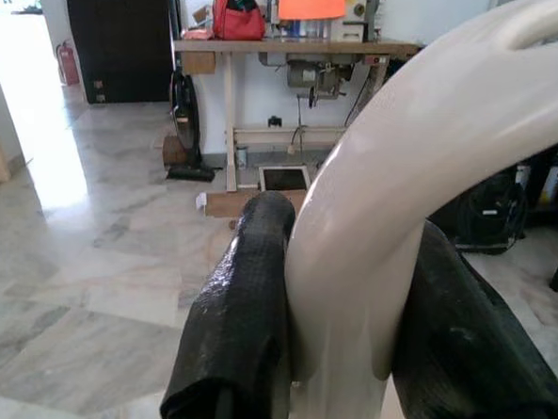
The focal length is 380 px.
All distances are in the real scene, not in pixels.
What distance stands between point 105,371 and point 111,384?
0.047 m

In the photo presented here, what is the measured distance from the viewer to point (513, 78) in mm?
62

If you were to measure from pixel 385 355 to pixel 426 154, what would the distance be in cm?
3.8

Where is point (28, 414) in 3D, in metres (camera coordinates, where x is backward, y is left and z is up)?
(-0.875, 0.583, -0.478)

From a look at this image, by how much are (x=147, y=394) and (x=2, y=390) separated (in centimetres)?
35.3

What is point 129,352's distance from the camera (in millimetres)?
1033

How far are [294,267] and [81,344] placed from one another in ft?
3.897

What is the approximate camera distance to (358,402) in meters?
0.075

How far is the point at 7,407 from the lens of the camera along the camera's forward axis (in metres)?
0.890

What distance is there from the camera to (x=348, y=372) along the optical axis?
0.224ft

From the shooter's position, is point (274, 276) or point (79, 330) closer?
point (274, 276)

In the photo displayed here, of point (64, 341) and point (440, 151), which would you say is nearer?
point (440, 151)

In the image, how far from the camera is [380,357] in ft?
0.227

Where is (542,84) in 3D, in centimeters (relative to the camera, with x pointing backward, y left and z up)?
(-6.0, -4.2, 2.0)

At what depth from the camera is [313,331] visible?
63 mm

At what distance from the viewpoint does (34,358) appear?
1002 mm

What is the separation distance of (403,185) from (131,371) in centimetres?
108.8

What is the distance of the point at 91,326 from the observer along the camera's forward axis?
1104mm

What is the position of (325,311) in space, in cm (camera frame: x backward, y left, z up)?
(-6.1, -0.7, -1.6)

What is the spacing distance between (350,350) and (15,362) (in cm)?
122.4

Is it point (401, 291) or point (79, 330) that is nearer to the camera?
point (401, 291)
